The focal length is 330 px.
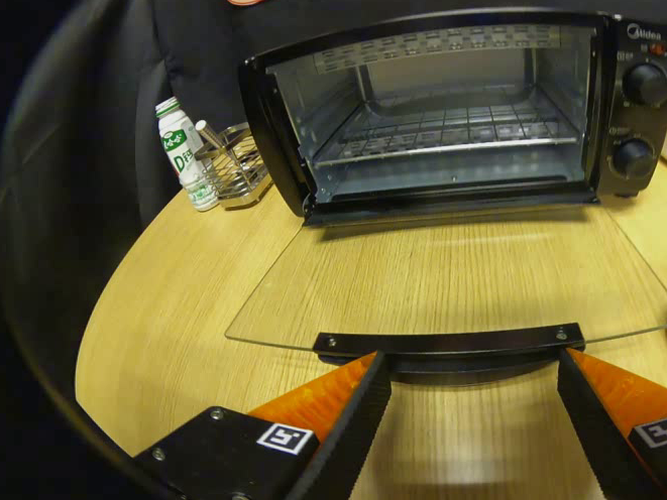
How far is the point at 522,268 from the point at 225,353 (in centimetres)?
24.9

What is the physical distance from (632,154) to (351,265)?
248 millimetres

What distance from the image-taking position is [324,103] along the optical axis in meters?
0.30

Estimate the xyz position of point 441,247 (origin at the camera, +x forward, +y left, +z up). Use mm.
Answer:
(254, -86, 2)

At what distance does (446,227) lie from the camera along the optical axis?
0.27 metres

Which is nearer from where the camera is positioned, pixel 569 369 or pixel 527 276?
pixel 569 369

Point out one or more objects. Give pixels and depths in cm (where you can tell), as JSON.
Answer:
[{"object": "small white-and-green bottle", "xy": [184, 154]}, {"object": "dark handle", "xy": [447, 343], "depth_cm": 15.5}, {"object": "wire holder", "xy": [233, 172]}, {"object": "black toaster oven", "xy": [459, 105], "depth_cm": 37.5}, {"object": "round wooden table", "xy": [165, 303]}]

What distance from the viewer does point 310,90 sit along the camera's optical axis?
10.85 inches

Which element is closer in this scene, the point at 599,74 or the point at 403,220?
the point at 599,74

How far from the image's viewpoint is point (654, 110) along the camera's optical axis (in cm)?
12.7

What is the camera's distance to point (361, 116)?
1.304 ft

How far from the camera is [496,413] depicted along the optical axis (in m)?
0.14

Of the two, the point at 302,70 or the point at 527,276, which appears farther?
the point at 302,70

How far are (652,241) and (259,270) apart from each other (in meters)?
0.35

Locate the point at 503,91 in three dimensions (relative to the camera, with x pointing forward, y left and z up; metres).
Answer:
(0.350, -0.208, 0.247)

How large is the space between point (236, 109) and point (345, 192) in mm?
707

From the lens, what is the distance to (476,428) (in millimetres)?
144

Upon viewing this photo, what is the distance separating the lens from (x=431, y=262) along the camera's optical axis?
0.810 ft
